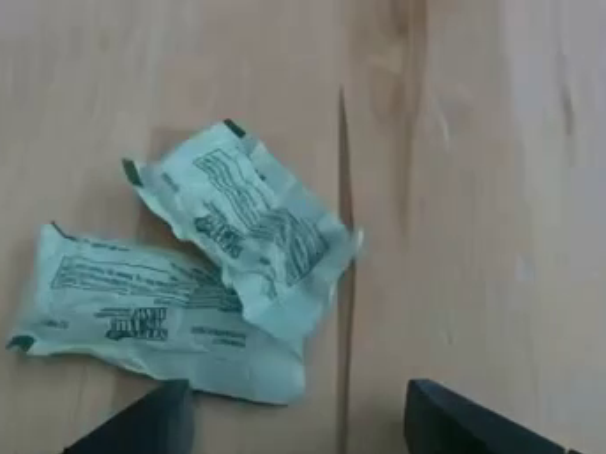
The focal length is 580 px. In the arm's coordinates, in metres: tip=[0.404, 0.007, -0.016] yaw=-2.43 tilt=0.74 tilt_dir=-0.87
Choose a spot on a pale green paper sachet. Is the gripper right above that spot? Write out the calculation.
Pale green paper sachet: pixel (234, 204)
Going straight down, the gripper lands at: (309, 413)
Gap right in the picture ~ -0.015 m
Gap up in the picture ~ 0.042 m
Picture right, in the arm's axes = (cos(yaw), sin(yaw)) = (cos(-2.43), sin(-2.43)) = (-0.757, -0.653)
Picture up, in the arm's axes = (-sin(yaw), cos(yaw)) = (0.653, -0.757)
Move = gap right * picture right + gap up * picture up = -0.015 * (-0.757, -0.653) + 0.042 * (0.653, -0.757) = (0.039, -0.022) m
Target = tip + move = (0.404, 0.007) + (0.039, -0.022) = (0.443, -0.015) m
Length of the move = sqrt(0.039**2 + (-0.022)**2) = 0.045 m
Lined up (within 0.02 m)? 0.045 >= 0.02, so no
